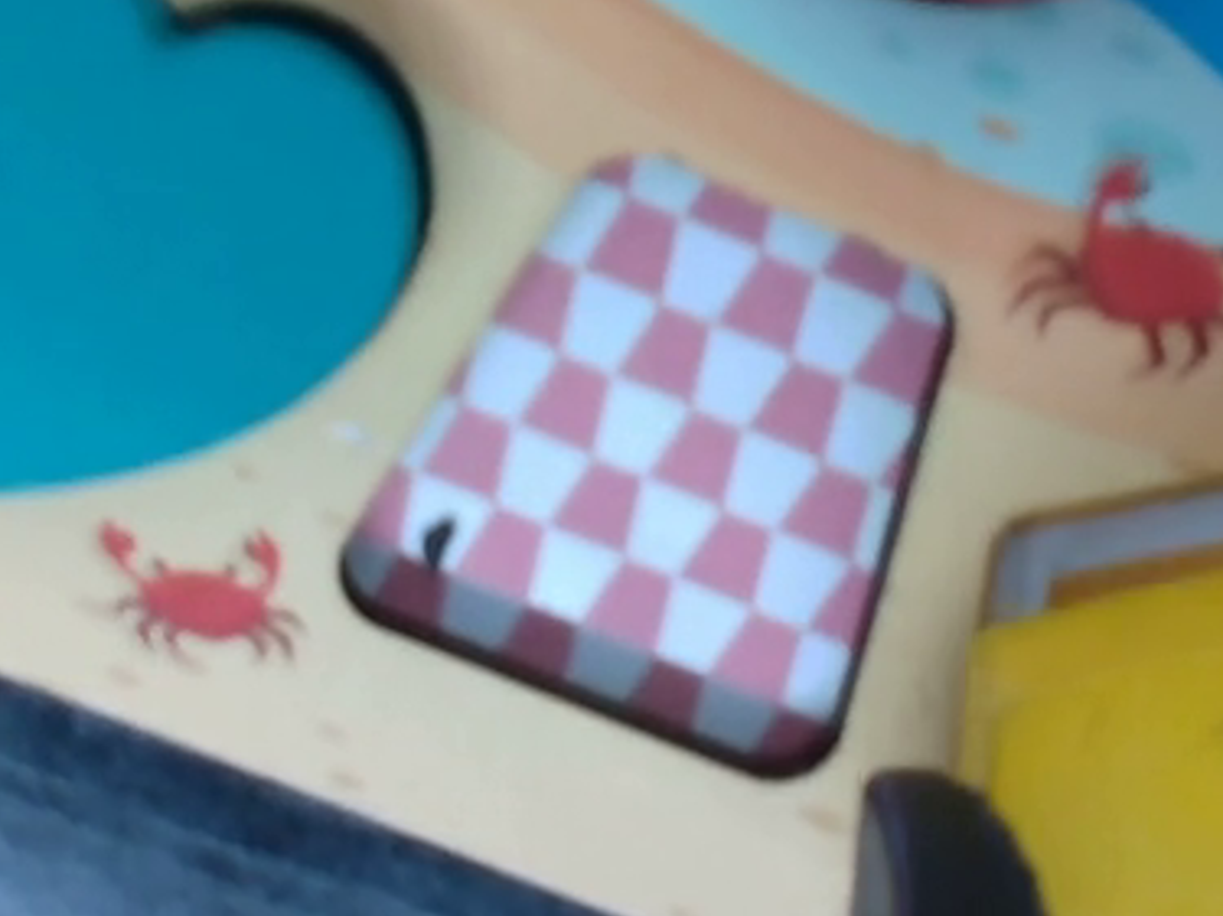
If an object sitting exactly at the photo's centre swapped places with the teal heart, which way would the teal heart move, right or left?
a. right
b. left

a.

For a person standing where the camera is and facing the same way, which hand, right or left, is farther from the teal heart?
a. right
b. left

a.

